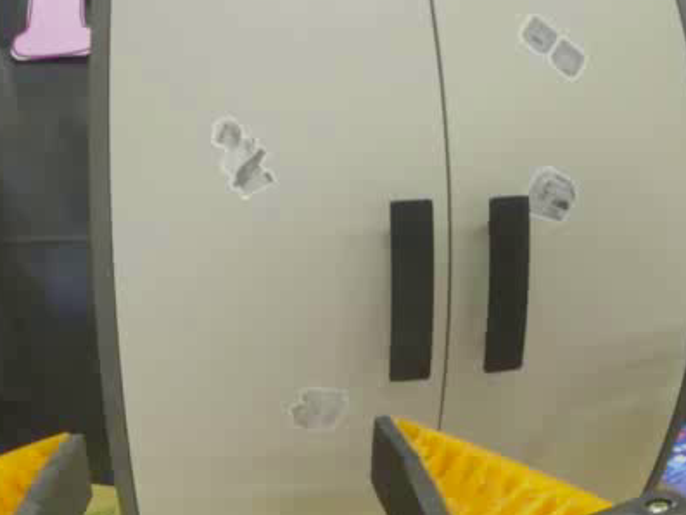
(1) i need the depth for the spot at <590, 61>
Give it in centimetres.
Solution: 40.5 centimeters
(2) Give an estimate of the distance between the spot at <678, 106> and the spot at <431, 265>. Give it in centimetres.
Solution: 29.6 centimeters
(3) Depth-wise, the spot at <431, 265> or the spot at <4, 505>: which comes first?
Solution: the spot at <4, 505>
(4) How far is the spot at <362, 9> from where the picture was taken? Give it in centimetres.
Solution: 38.3 centimeters
